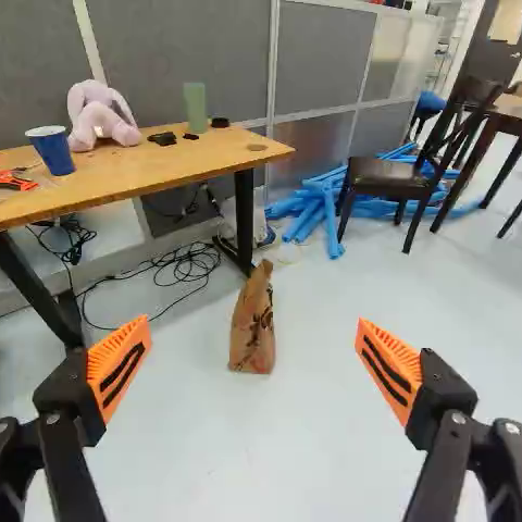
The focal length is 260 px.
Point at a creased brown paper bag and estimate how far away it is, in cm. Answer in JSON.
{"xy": [253, 324], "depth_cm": 89.8}
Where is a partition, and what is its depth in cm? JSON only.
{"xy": [187, 56], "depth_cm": 111.2}
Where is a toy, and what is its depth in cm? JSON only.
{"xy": [100, 116], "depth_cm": 89.3}
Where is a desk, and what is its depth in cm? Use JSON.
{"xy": [160, 170], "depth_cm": 78.3}
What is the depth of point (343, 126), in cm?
192.8
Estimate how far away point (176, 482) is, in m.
0.780
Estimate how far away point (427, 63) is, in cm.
211.4
